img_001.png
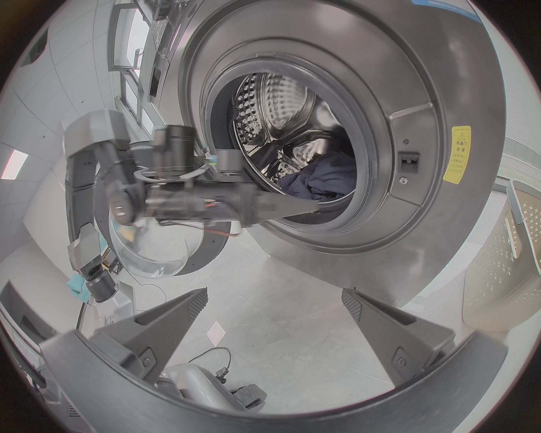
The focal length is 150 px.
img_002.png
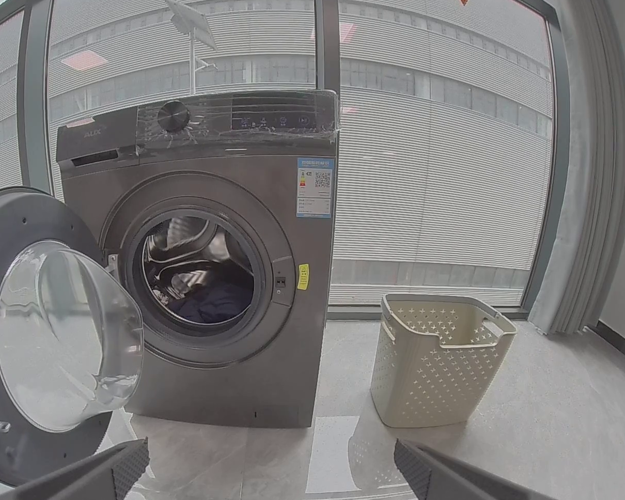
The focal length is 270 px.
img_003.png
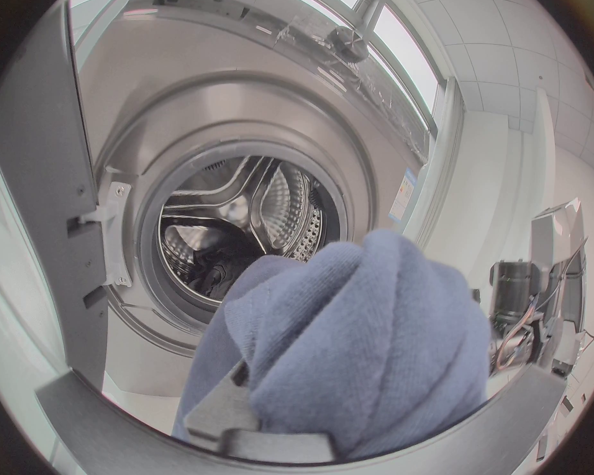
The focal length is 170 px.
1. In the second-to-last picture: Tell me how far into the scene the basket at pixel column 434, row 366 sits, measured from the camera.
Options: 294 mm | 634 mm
634 mm
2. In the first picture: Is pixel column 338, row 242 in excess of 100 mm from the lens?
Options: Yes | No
Yes
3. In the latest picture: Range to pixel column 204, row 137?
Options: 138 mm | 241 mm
138 mm
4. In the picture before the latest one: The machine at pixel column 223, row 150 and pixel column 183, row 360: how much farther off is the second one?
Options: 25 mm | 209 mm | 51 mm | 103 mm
103 mm
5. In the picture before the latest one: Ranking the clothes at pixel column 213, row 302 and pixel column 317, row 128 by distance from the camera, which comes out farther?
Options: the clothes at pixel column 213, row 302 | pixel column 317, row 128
the clothes at pixel column 213, row 302
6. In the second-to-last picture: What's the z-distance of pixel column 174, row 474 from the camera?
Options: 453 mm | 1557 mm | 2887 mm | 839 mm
453 mm
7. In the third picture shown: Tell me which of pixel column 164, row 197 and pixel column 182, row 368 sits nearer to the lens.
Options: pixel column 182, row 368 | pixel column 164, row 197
pixel column 164, row 197
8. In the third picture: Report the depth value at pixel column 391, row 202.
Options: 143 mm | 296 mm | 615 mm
296 mm
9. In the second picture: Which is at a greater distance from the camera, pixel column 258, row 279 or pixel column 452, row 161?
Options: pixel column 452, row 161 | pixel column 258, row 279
pixel column 452, row 161
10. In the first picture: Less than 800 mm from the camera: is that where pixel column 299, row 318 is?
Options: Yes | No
Yes
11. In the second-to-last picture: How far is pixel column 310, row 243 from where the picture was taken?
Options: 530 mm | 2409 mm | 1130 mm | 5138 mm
530 mm
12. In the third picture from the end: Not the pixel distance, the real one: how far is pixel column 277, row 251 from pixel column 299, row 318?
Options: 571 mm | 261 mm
261 mm
